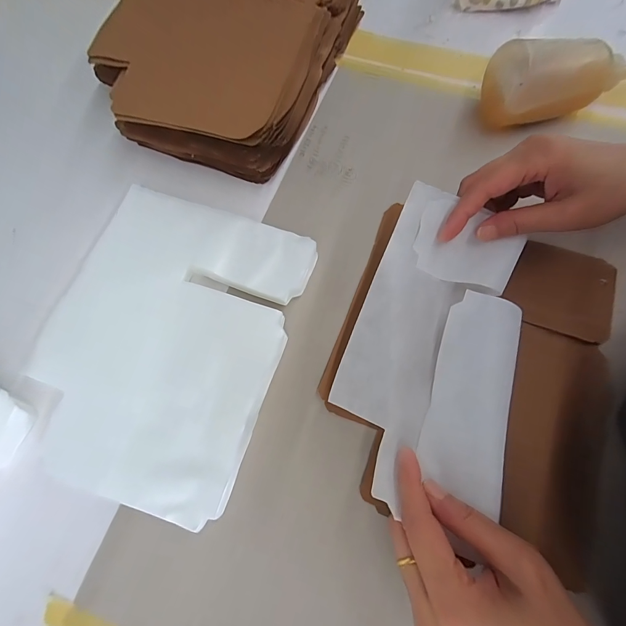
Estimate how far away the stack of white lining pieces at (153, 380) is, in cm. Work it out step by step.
Endpoints: (209, 207), (102, 496)
Real size ≈ 25.0 cm
Apparent size = √((209 - 102)² + (496 - 207)²) = 308 px
Focal length ≈ 350 px
Distance from the camera = focal length · real size / apparent size = 350 · 25.0 / 308 = 28.4 cm
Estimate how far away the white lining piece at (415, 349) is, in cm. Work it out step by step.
Endpoints: (435, 187), (398, 517)
Real size ≈ 23.6 cm
Apparent size = √((435 - 398)² + (517 - 187)²) = 332 px
Distance from the camera = focal length · real size / apparent size = 350 · 23.6 / 332 = 24.9 cm
